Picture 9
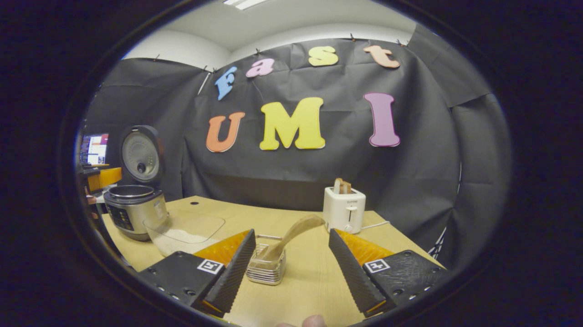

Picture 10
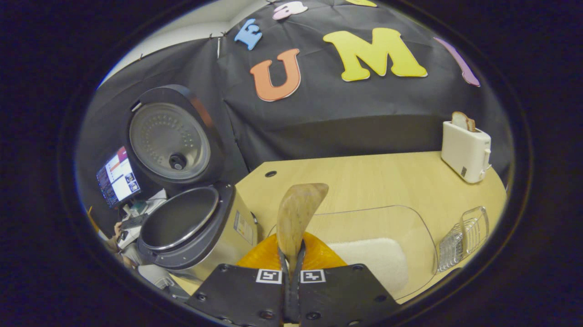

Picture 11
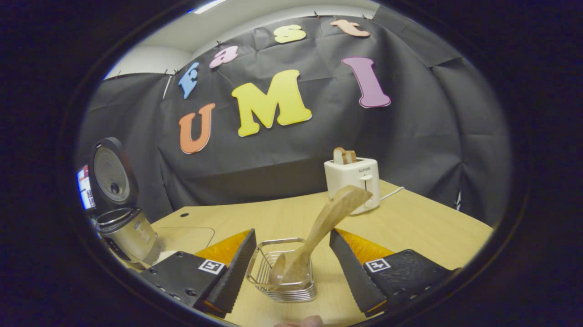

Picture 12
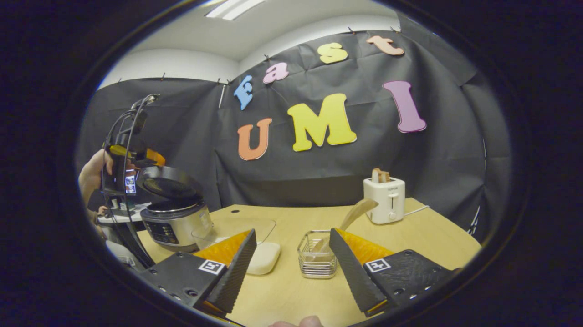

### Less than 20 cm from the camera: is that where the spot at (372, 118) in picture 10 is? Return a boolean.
False

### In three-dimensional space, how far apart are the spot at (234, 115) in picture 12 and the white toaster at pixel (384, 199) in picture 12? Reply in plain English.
The white toaster at pixel (384, 199) in picture 12 lies at a distance from the spot at (234, 115) in picture 12 of about 124.6 cm.

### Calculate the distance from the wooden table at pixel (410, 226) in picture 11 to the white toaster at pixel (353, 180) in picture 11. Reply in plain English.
As the crow flies, the wooden table at pixel (410, 226) in picture 11 to the white toaster at pixel (353, 180) in picture 11 is 21.5 cm.

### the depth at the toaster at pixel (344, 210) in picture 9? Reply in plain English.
From where the picture was taken, the toaster at pixel (344, 210) in picture 9 is about 45.5 cm away.

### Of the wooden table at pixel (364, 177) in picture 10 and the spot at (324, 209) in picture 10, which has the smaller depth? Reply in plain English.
Of the spot at (324, 209) in picture 10 and the wooden table at pixel (364, 177) in picture 10, the one nearer the lens is the spot at (324, 209) in picture 10.

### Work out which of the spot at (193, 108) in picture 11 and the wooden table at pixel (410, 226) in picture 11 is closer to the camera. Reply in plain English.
For the spot at (193, 108) in picture 11 versus the wooden table at pixel (410, 226) in picture 11, closer to the camera is the wooden table at pixel (410, 226) in picture 11.

